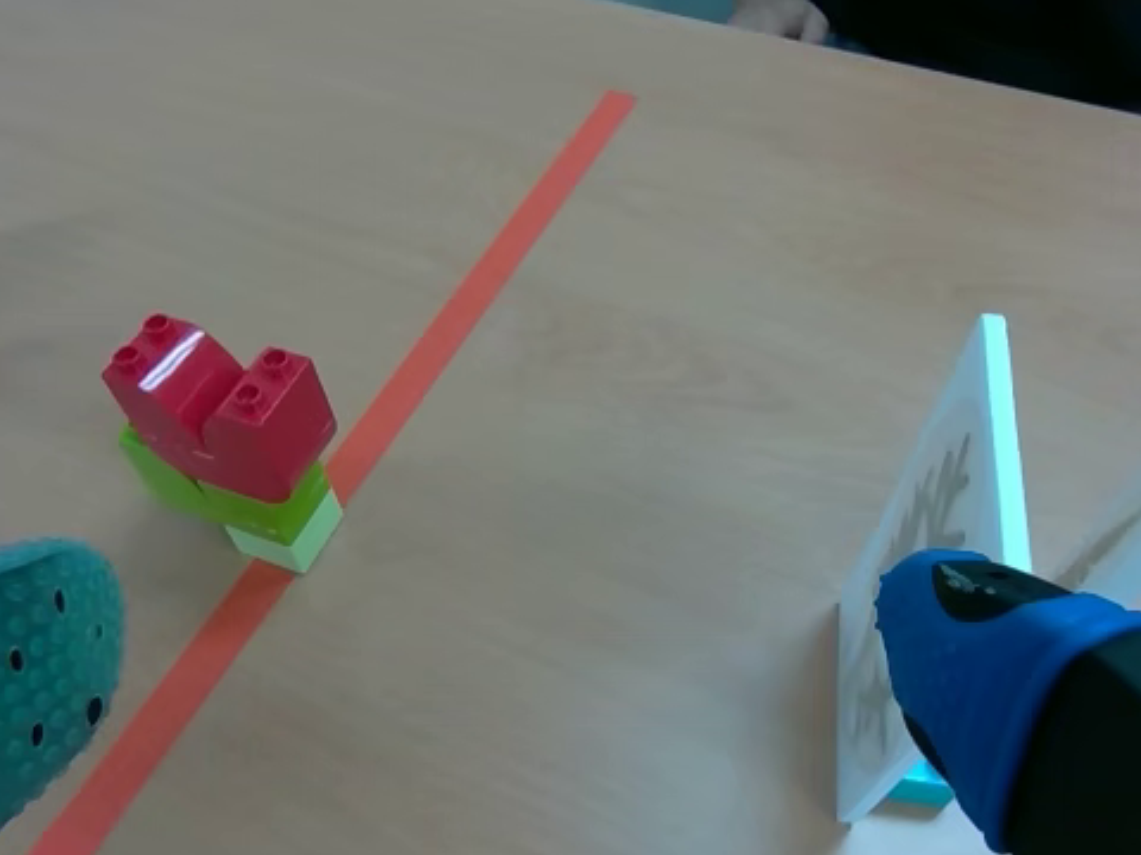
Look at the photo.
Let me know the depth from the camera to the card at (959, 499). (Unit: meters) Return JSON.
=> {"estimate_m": 0.230}
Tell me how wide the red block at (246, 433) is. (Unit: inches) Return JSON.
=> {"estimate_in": 1.8}
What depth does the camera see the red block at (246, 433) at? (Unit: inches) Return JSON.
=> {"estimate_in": 11.8}
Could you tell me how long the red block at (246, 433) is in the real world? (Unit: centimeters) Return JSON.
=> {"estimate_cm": 7.5}
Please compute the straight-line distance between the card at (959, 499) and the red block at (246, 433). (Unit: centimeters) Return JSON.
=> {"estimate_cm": 21.6}
